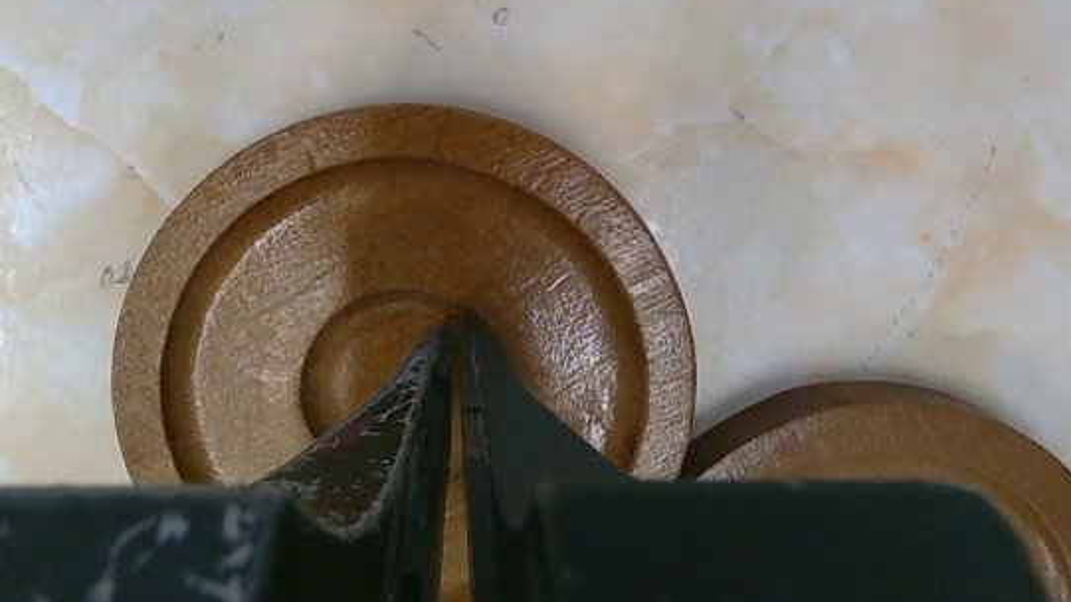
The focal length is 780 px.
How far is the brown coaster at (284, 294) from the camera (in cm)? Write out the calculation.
True size: about 10.1 cm
Opposite edges: (126, 295), (675, 290)
Size in pixels = sqrt((675 - 126)^2 + (295 - 290)^2) = 549 px
Distance = focal length * true size / size in pixels = 780 * 10.1 / 549 = 14.3 cm
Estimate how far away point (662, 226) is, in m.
0.15
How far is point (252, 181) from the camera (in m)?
0.14
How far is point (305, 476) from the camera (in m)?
0.08
